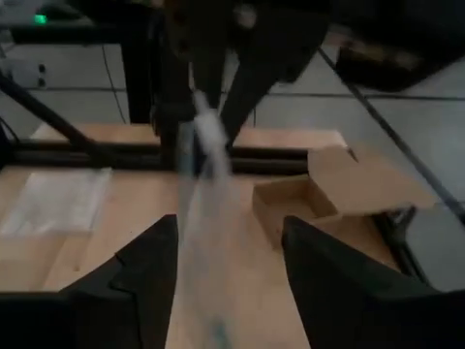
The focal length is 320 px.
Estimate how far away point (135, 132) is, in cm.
75.2
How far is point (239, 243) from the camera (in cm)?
50.3
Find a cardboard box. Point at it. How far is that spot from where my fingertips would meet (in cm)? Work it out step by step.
Where the fingertips would meet: pixel (227, 229), depth ≈ 10.9 cm
Cardboard box: pixel (354, 187), depth ≈ 51.7 cm
Ahead = object depth - fingertip depth = 51.7 - 10.9 = 40.8 cm
Right of the fingertips ≈ 24.9 cm
Down from the fingertips ≈ 0.1 cm
Straight-line distance = √(ahead² + right² + down²) = √(40.8² + 24.9² + 0.1²) = 47.8 cm
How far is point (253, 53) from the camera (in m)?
0.137
